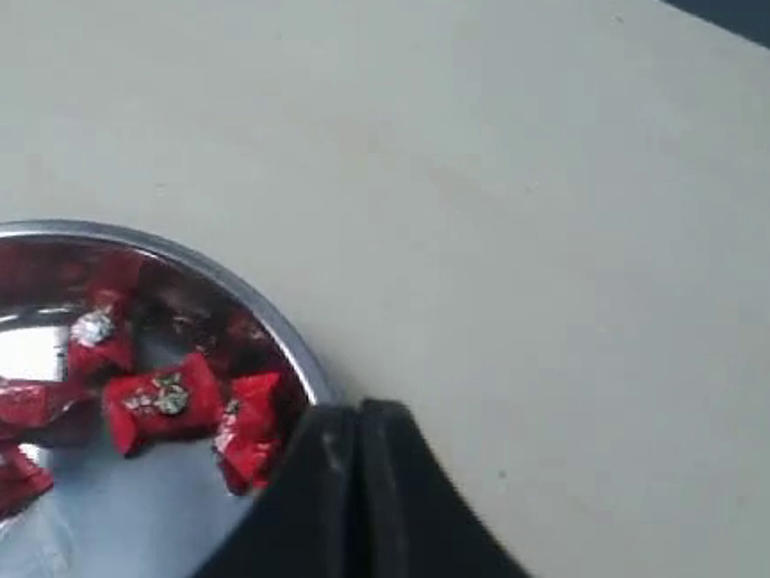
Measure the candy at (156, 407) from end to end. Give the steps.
Physical size ≈ 4.0 cm
Edge pixels: (109, 423), (218, 388)
Size in pixels = √((218 − 109)² + (423 − 388)²) = 114 px
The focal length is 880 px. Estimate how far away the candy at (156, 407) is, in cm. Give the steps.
Depth = focal length × physical size / size in pixels = 880 × 4.0 / 114 = 30.9 cm
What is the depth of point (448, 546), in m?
0.081
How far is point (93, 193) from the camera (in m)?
0.380
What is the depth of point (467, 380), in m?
0.340
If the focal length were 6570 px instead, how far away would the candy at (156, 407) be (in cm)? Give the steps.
Depth = focal length × physical size / size in pixels = 6570 × 4.0 / 114 = 230.5 cm
